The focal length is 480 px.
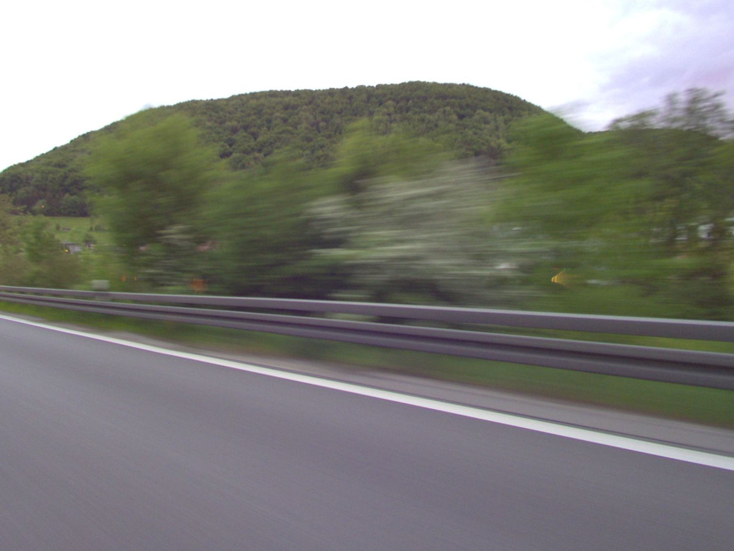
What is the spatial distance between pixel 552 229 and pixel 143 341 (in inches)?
450

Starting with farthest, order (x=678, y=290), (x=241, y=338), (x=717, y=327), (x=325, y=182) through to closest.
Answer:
(x=678, y=290)
(x=325, y=182)
(x=241, y=338)
(x=717, y=327)

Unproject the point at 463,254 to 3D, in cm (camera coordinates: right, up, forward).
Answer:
(215, 46, 1104)

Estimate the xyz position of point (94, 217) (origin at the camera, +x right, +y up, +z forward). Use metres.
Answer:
(-9.19, 1.89, 15.47)

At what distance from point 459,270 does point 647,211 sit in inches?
318

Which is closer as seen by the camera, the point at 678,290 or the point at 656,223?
the point at 656,223

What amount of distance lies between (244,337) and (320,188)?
6.34 metres

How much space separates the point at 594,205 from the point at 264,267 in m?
9.41

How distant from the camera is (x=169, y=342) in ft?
34.8

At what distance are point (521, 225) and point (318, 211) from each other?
5.64 m

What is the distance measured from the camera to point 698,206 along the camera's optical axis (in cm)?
4732

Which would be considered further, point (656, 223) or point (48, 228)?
point (48, 228)

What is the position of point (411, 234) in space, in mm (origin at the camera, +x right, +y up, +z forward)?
(1062, 972, 11886)

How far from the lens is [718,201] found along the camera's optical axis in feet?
159

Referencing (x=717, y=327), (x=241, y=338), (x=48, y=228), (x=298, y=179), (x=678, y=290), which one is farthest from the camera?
(x=678, y=290)

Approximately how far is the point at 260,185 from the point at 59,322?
857 cm

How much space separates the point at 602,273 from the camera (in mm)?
13371

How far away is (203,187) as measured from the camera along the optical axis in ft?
51.6

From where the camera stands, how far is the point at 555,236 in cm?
1546

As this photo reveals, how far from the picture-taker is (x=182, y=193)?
15.8 m

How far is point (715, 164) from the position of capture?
2040 inches

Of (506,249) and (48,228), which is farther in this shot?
(48,228)

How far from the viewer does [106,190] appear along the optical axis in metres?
15.5
